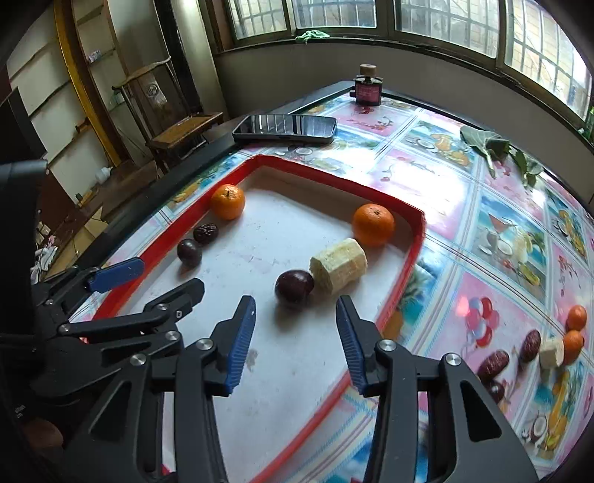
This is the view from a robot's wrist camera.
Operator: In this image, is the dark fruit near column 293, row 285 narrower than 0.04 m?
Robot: Yes
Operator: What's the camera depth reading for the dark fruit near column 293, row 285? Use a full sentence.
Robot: The depth of the dark fruit near column 293, row 285 is 0.159 m.
